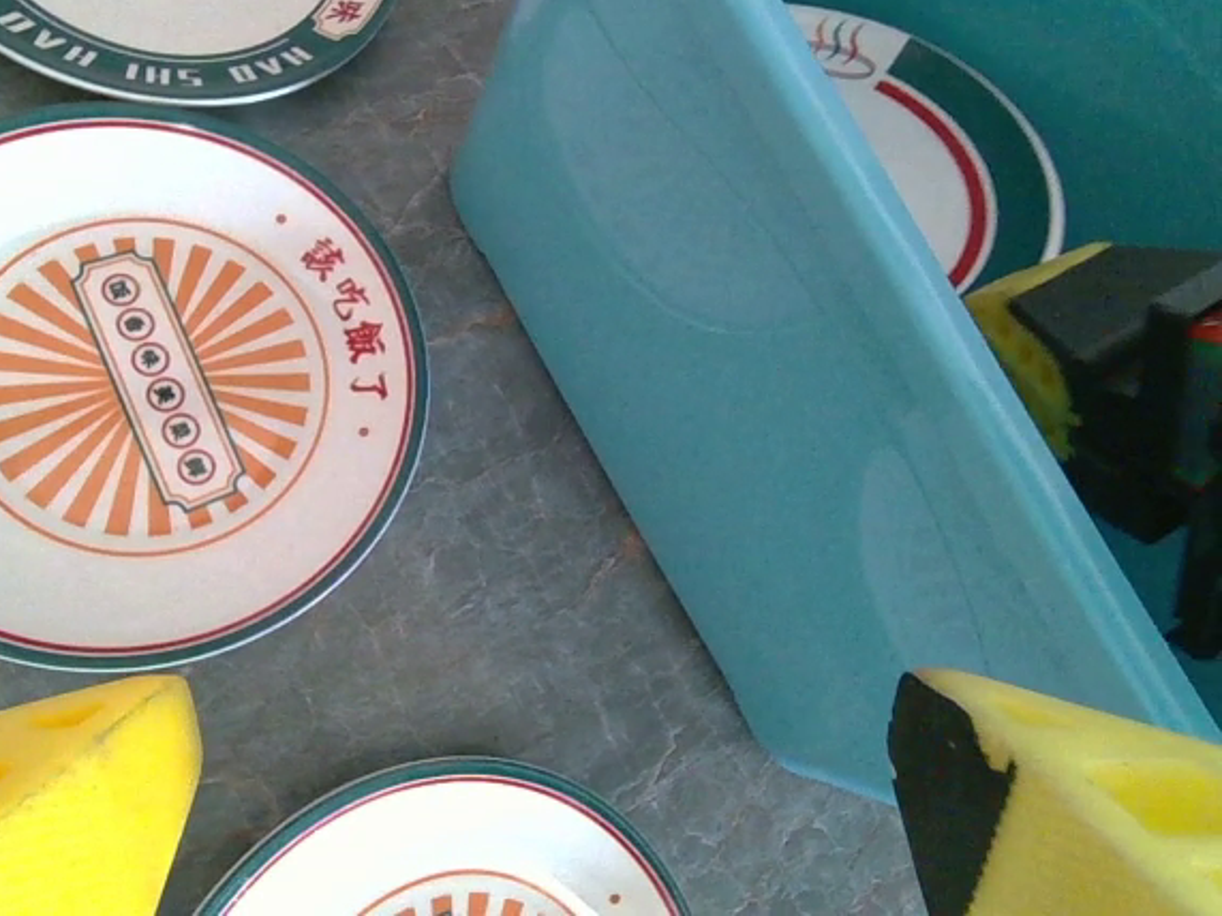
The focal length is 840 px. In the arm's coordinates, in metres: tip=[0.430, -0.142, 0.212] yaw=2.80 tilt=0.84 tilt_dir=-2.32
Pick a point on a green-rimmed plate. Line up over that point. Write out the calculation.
Green-rimmed plate: pixel (439, 835)
Where the gripper would land: (296, 687)
Offset right in the image: about 0.045 m
Offset up in the image: about -0.044 m
Image right, in the arm's axes = (cos(yaw), sin(yaw)) = (cos(2.80), sin(2.80)) = (-0.942, 0.335)
Image up, in the arm's axes = (-sin(yaw), cos(yaw)) = (-0.335, -0.942)
Move = offset right * image right + offset up * image up = 0.045 * (-0.942, 0.335) + (-0.044) * (-0.335, -0.942) = (-0.028, 0.057) m
Target = tip + move = (0.430, -0.142) + (-0.028, 0.057) = (0.402, -0.085) m
Distance to move = sqrt((-0.028)^2 + 0.057^2) = 0.064 m
Lined up to begin with (within 0.02 m)? 0.064 >= 0.02, so no
